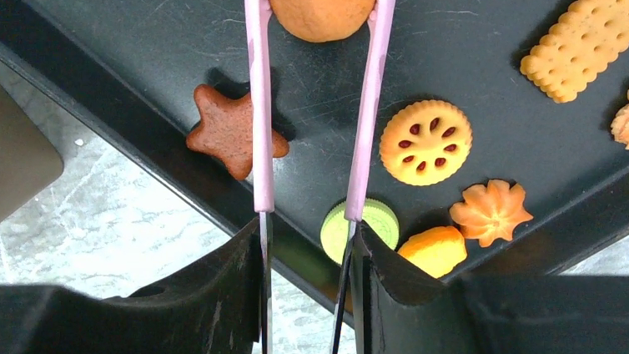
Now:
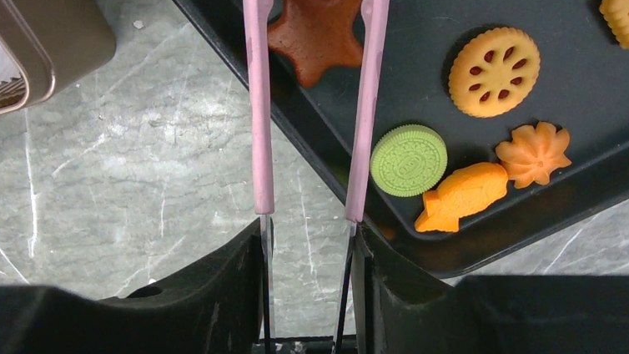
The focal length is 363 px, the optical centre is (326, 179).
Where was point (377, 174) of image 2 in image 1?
[329, 250]
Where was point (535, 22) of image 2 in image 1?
[459, 89]
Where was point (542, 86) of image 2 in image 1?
[482, 146]
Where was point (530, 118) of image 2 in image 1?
[480, 177]
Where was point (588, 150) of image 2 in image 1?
[551, 200]
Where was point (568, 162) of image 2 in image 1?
[529, 216]
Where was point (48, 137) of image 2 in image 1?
[20, 245]
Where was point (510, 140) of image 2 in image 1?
[462, 201]
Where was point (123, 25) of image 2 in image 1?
[66, 145]
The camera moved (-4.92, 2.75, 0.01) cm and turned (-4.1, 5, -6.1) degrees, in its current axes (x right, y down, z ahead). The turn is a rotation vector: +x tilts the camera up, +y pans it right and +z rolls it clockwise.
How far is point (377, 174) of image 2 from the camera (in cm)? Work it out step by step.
Same point in image 1: (329, 250)
Lens distortion: small
With the camera's turn undone = (329, 250) rotated by (4.1, -5, 6.1) degrees = (291, 222)
Shift in x = 291 - 377 = -86 px
Pixels from centre = 291 - 326 = -35 px
Depth = (focal length * move right - pixels from centre * move ahead) / shift = (363 * (-4.92) - (-35) * 0.01) / (-86) = (-1785.96 - (-0.35)) / (-86) = -1785.61 / (-86) = 20.8 cm
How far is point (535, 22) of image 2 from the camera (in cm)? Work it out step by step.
Same point in image 1: (459, 89)
Lens distortion: small
With the camera's turn undone = (459, 89) rotated by (4.1, -5, 6.1) degrees = (436, 77)
Shift in x = 436 - 535 = -99 px
Pixels from centre = 436 - 326 = 110 px
Depth = (focal length * move right - pixels from centre * move ahead) / shift = (363 * (-4.92) - 110 * 0.01) / (-99) = (-1785.96 - 1.1) / (-99) = -1787.06 / (-99) = 18.1 cm
